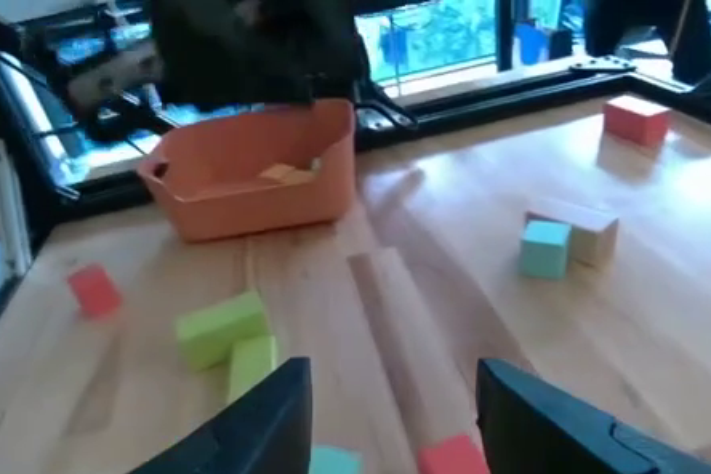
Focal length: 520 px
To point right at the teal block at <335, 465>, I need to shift 1.9 cm left and 12.2 cm down.
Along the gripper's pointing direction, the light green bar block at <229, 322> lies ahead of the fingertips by 22.8 cm.
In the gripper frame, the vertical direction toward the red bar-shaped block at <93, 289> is down.
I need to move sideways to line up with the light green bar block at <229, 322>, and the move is 9.3 cm left.
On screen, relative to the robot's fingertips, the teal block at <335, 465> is lower.
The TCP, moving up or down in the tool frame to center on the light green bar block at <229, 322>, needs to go 8.9 cm down.
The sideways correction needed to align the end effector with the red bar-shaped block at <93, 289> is 22.5 cm left.
